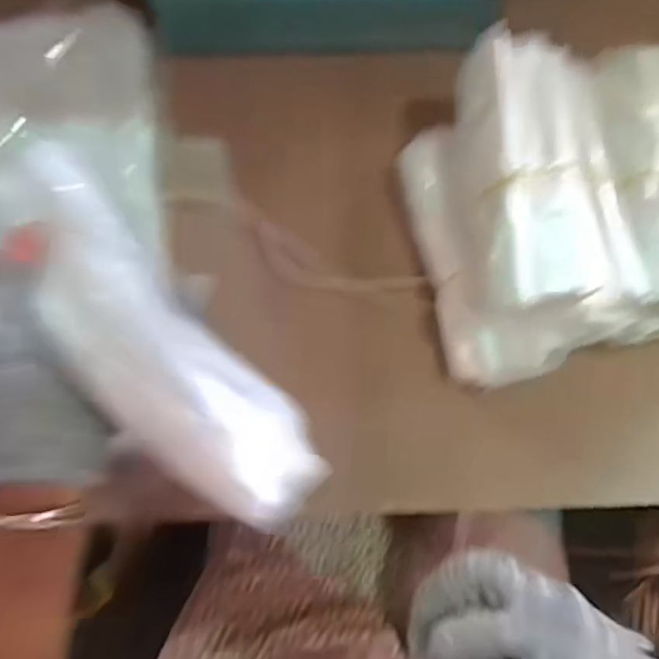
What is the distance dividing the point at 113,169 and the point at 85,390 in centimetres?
30.4

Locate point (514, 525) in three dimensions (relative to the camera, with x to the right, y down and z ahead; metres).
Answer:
(0.155, 0.164, 0.487)

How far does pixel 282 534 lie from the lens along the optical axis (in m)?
0.545

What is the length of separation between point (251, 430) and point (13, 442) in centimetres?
12.5

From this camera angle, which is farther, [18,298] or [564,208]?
[564,208]

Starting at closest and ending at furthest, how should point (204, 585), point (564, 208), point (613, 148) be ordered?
point (564, 208) < point (613, 148) < point (204, 585)

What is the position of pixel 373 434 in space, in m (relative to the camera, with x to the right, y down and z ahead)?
(0.034, 0.077, 0.444)

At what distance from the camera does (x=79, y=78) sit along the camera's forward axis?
0.567 metres

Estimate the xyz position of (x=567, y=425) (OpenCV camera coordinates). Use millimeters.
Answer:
(196, 79, 474)

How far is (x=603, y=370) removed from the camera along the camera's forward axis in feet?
1.564

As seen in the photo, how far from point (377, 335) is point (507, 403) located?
0.120 meters

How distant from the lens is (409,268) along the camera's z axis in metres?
0.497

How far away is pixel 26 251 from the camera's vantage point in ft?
1.038

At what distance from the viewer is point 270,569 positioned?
1.756 feet

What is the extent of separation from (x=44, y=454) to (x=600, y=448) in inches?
15.26

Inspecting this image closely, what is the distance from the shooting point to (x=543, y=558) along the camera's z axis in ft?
1.609

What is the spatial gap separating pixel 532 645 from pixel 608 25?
580 millimetres

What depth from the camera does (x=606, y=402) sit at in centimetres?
47.2

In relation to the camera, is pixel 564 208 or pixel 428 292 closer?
pixel 564 208

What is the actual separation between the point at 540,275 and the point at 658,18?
356 mm

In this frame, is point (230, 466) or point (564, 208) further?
point (564, 208)

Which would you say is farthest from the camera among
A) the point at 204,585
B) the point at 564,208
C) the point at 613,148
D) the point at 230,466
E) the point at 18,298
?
the point at 204,585

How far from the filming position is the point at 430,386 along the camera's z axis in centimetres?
47.1
